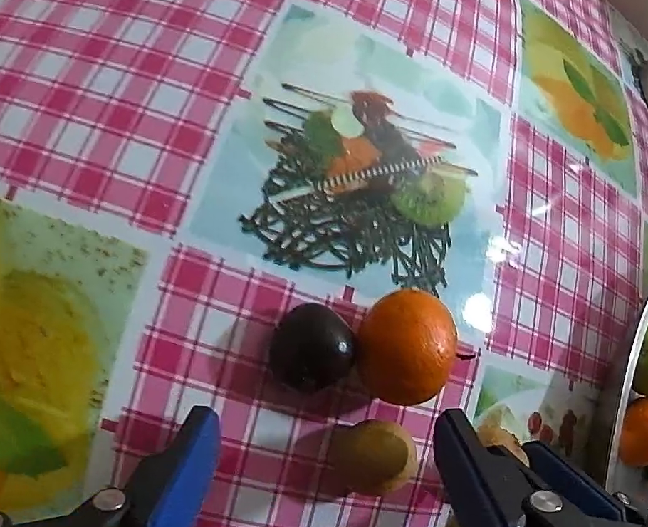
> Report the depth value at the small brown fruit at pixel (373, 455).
about 12.1 cm
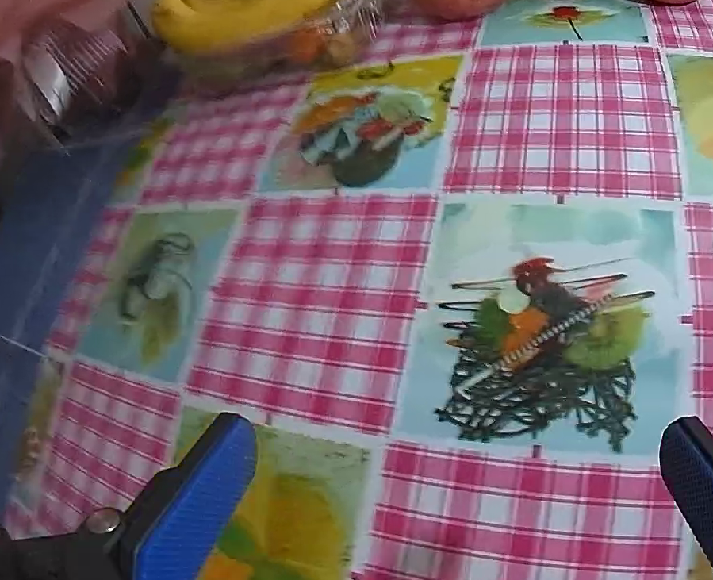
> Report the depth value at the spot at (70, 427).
about 28.1 cm
